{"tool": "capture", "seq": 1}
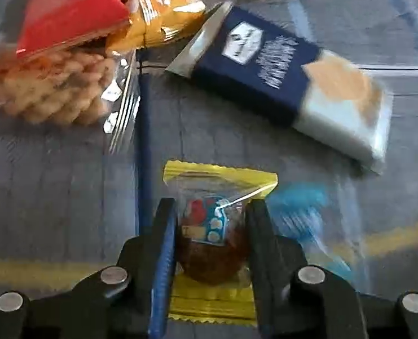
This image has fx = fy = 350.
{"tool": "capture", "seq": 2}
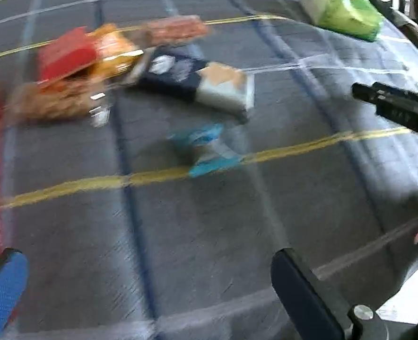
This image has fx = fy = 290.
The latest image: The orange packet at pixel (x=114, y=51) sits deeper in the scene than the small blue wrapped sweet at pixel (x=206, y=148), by 5 cm.
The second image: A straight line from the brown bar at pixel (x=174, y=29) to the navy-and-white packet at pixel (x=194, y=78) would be 9 cm long.
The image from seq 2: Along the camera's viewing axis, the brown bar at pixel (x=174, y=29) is 31 cm out.
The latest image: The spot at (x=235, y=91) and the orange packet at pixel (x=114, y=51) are 13 cm apart.
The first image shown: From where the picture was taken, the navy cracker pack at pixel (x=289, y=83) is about 17 cm away.
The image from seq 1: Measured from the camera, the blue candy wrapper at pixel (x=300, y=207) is 15 cm away.
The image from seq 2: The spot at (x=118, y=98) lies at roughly 26 cm from the camera.
